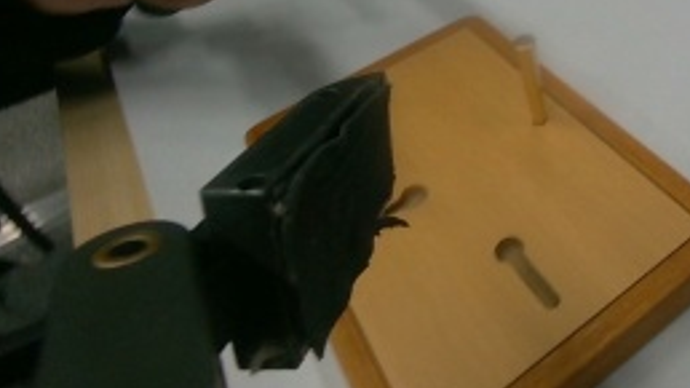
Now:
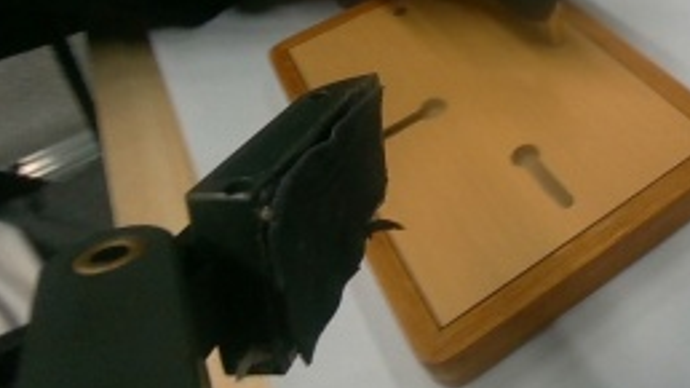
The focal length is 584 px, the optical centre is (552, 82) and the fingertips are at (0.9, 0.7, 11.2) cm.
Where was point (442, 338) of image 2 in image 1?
out of view
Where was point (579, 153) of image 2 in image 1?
[564, 246]
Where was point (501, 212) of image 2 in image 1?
[485, 316]
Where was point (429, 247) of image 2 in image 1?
[410, 358]
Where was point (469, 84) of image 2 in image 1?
[450, 169]
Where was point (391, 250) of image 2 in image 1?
[370, 361]
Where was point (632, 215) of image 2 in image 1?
[621, 315]
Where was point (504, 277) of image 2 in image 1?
out of view
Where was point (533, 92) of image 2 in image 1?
[516, 178]
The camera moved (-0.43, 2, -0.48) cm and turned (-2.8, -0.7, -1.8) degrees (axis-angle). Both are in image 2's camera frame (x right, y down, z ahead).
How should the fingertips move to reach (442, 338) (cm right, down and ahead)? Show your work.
Match in image 1: out of view, so can't triangulate
Depth by eye: about 15.6 cm
Right of the camera = (x - centre x) * depth / focal length = (442 - 552) * 15.6 / 584 = -2.9 cm
Down from the camera = (y - centre y) * depth / focal length = (338 - 82) * 15.6 / 584 = 6.8 cm
Offset = (right, down, depth) - fingertips = (-2.9, 6.8, 15.6) - (0.9, 0.7, 11.2) = (-3.8, 6.1, 4.4) cm
Between the fingers? no
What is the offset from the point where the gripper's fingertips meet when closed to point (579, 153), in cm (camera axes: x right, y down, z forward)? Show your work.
Match in image 1: (564, 246)
Lens distortion: small
With the camera's turn undone = (564, 246) rotated by (2.8, 0.7, 1.8) degrees = (566, 216)
Shift in y = 216 - 153 = 63 px
Pixels from centre = 216 - 82 = 134 px
Depth = (focal length * move down - pixels from centre * move ahead) / shift = (584 * 2 - 134 * (-0.48)) / 63 = (1168 - (-64.32)) / 63 = 1232.32 / 63 = 19.6 cm
Right of the camera = (x - centre x) * depth / focal length = (579 - 552) * 19.6 / 584 = 0.9 cm
Down from the camera = (y - centre y) * depth / focal length = (153 - 82) * 19.6 / 584 = 2.4 cm
Offset = (right, down, depth) - fingertips = (0.9, 2.4, 19.6) - (0.9, 0.7, 11.2) = (0.0, 1.7, 8.4) cm
Between the fingers? no
